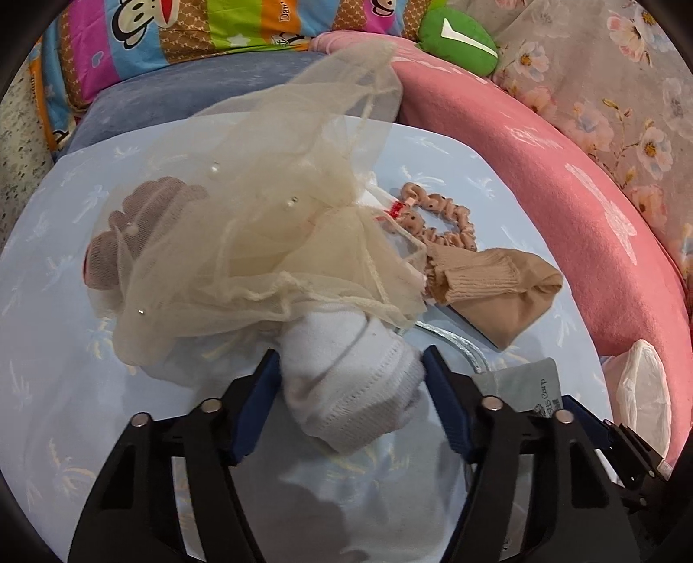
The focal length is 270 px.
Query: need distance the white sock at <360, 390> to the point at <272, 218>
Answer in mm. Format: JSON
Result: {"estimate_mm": 68}
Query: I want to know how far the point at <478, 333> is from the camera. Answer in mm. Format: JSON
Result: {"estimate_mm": 159}
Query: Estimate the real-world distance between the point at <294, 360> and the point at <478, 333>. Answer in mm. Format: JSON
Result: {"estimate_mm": 122}
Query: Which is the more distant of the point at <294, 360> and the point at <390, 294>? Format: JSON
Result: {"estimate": "point at <390, 294>"}
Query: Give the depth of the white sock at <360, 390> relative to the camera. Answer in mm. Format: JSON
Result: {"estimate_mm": 88}
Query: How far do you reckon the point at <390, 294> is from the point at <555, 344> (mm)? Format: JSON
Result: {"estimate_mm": 164}
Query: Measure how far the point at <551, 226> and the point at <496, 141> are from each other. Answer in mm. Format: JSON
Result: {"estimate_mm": 167}
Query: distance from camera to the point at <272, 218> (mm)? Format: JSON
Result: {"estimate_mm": 89}
